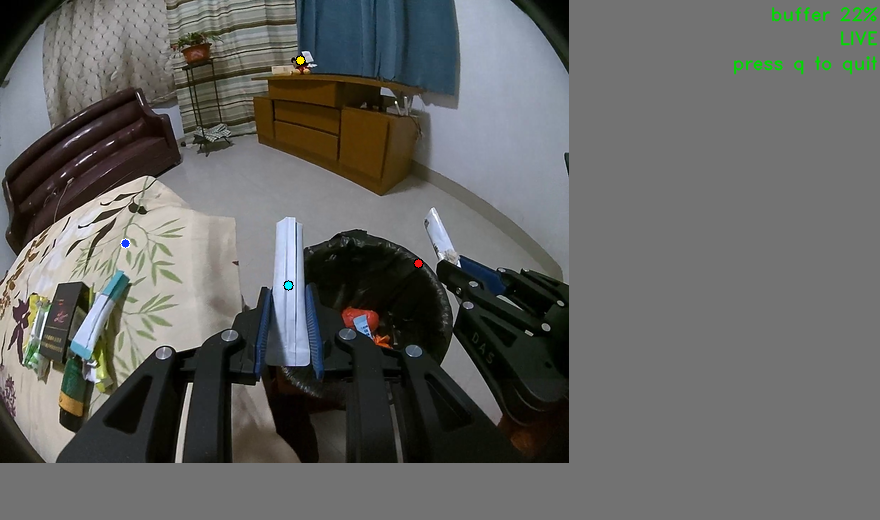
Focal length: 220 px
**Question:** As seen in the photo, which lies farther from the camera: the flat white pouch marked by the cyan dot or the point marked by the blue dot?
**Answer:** point marked by the blue dot

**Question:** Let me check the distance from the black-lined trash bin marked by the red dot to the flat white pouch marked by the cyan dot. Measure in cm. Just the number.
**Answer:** 25

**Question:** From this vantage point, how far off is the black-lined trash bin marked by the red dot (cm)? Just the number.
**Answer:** 28

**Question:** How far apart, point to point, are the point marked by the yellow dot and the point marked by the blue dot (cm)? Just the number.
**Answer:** 173

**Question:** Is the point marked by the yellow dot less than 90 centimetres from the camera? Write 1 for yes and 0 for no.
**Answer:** 0

